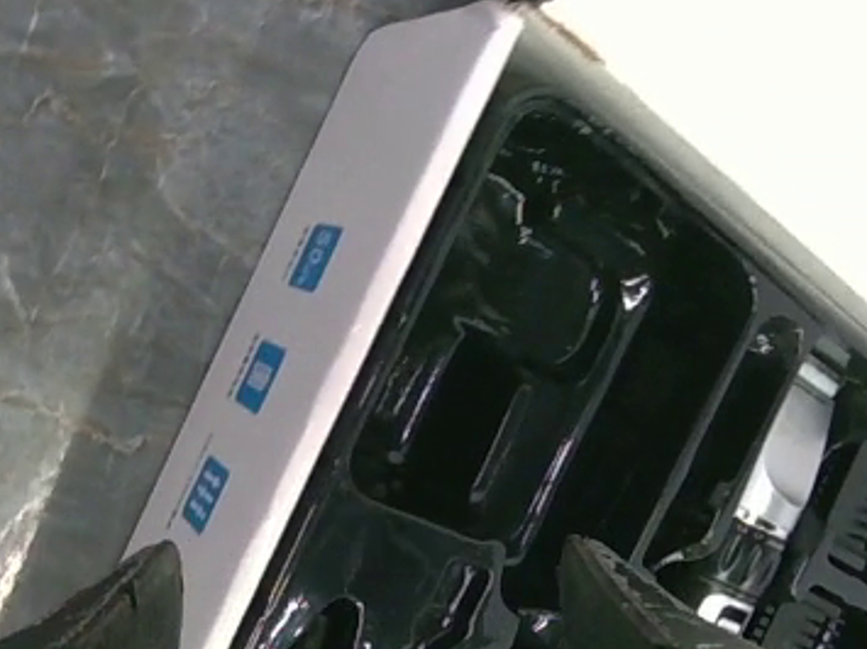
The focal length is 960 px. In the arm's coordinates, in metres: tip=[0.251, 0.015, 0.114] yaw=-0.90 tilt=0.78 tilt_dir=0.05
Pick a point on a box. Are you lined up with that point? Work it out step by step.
Box: at (831, 98)
Spot straight below the gripper: (232, 469)
Error right in the picture: about 0.153 m
Error up in the picture: about 0.077 m
Picture right, in the arm's axes = (cos(yaw), sin(yaw)) = (cos(-0.90), sin(-0.90)) = (0.622, -0.783)
Picture up, in the arm's axes = (-sin(yaw), cos(yaw)) = (0.783, 0.622)
Move = error right * picture right + error up * picture up = 0.153 * (0.622, -0.783) + 0.077 * (0.783, 0.622) = (0.155, -0.072) m
Goal = tip + move = (0.251, 0.015) + (0.155, -0.072) = (0.406, -0.057) m
Distance to move = sqrt(0.155^2 + (-0.072)^2) = 0.171 m
Lined up (within 0.02 m)? 0.171 >= 0.02, so no
